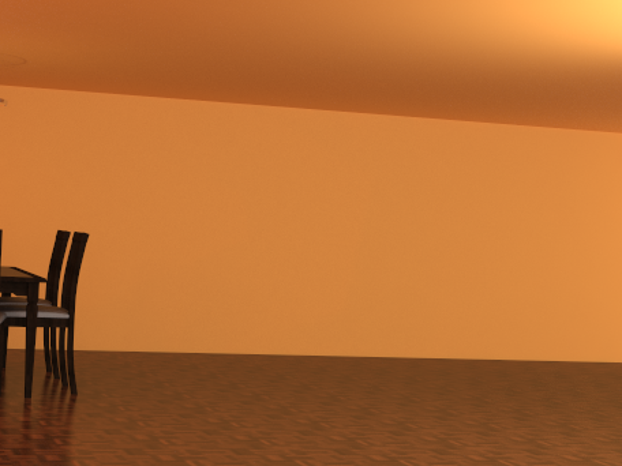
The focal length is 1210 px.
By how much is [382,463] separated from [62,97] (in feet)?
13.7

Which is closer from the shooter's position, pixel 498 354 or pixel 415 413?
pixel 415 413

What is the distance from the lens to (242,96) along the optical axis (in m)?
7.79

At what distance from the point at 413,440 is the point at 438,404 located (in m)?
1.23

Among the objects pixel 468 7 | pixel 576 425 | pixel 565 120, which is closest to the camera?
pixel 468 7

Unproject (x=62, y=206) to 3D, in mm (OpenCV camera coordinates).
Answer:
(-1637, -176, 7852)

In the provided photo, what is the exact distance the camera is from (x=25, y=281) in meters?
5.59

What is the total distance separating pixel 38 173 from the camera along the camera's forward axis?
25.6 feet

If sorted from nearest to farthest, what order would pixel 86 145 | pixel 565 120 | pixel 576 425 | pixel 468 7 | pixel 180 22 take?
pixel 468 7, pixel 180 22, pixel 576 425, pixel 86 145, pixel 565 120

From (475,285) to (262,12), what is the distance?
14.8ft

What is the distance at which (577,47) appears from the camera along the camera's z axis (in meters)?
5.38

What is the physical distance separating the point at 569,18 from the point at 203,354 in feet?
13.5

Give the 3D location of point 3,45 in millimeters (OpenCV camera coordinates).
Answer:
(-1534, -939, 5932)

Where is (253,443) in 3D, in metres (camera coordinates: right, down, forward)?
(-0.23, 0.84, 4.83)

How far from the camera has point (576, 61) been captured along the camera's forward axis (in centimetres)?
582

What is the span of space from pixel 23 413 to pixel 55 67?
231 centimetres

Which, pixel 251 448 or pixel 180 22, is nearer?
pixel 251 448

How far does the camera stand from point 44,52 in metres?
6.12

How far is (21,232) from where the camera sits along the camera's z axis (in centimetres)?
776

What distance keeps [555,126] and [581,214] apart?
2.36 feet

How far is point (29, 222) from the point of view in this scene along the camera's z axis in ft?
25.5

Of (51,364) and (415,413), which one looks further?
(51,364)

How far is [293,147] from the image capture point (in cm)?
841
